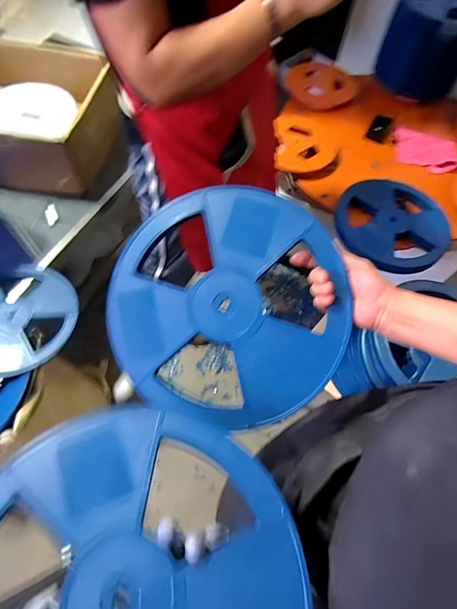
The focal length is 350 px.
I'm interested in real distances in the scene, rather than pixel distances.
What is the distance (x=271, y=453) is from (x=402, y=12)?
136.9 cm

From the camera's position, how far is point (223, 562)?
0.32 metres

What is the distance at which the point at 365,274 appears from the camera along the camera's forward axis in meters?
0.44

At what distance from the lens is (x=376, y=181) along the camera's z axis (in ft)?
3.41

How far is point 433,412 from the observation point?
0.29 m

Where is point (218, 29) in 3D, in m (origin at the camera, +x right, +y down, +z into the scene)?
(-0.013, -0.358, 0.451)

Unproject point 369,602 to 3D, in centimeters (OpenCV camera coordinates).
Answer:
(9.1, 19.3, 22.4)

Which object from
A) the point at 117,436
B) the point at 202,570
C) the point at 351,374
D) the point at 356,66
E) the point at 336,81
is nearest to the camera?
the point at 202,570

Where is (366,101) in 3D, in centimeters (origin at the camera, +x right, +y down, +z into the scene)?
(51.9, -76.3, 130.1)

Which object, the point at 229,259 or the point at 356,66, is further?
the point at 356,66

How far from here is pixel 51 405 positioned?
850mm

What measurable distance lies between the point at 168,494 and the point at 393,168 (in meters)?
1.29

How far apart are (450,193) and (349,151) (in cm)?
34.0

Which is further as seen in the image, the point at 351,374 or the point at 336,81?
the point at 336,81

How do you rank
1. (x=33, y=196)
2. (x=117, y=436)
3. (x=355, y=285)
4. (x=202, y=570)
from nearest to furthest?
(x=202, y=570) → (x=117, y=436) → (x=355, y=285) → (x=33, y=196)

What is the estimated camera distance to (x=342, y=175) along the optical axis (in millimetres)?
1126

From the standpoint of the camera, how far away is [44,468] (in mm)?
343

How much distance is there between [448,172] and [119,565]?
132.8 centimetres

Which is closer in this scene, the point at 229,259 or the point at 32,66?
the point at 229,259

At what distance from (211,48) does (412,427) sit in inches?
20.07

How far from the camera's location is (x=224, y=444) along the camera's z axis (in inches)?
14.99

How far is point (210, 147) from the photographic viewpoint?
70.0cm

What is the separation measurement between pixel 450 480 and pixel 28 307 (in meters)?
0.98
